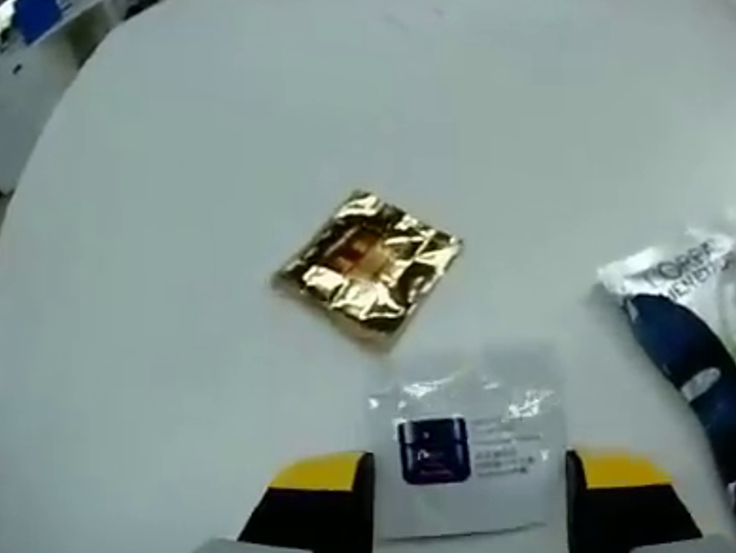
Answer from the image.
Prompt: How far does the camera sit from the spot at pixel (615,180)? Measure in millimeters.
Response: 183 millimeters

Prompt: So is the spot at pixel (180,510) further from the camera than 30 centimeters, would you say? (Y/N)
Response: N

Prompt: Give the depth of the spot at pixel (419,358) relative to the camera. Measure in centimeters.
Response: 14.9 centimeters

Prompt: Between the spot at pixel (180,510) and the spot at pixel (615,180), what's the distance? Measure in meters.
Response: 0.263 meters

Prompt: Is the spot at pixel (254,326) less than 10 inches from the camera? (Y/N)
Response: Y

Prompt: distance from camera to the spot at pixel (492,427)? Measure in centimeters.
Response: 13.0 centimeters

